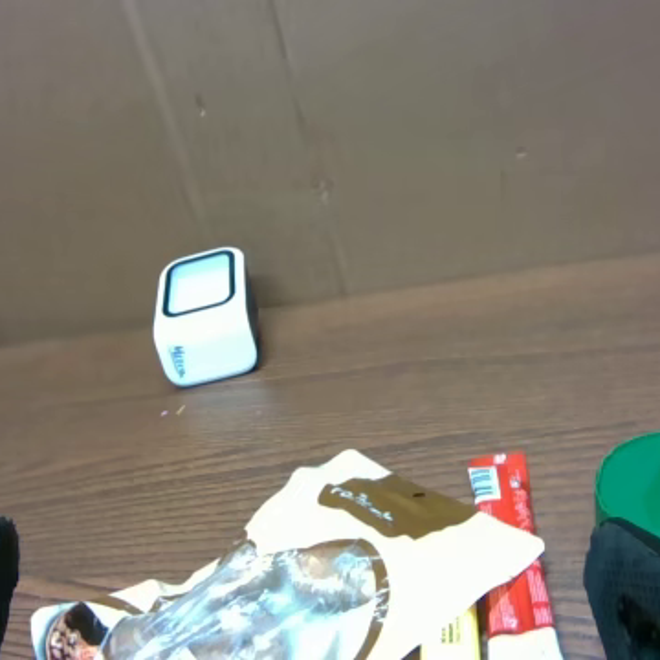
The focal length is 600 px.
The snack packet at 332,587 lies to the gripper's right.
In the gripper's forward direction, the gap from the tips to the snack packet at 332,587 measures 5 in.
